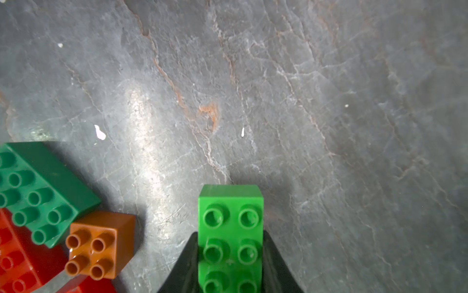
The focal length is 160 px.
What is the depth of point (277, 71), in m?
0.112
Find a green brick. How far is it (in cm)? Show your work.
Position in the image: (229, 204)
Edge pixels: (198, 238), (262, 239)
Size in pixels = √((262 − 198)² + (239 − 238)²) = 64 px
Actual size ≈ 3.1 cm
Depth = focal length × actual size ÷ size in pixels = 160 × 3.1 ÷ 64 = 7.8 cm
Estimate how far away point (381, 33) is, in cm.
10.7
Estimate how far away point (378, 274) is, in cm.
11.7
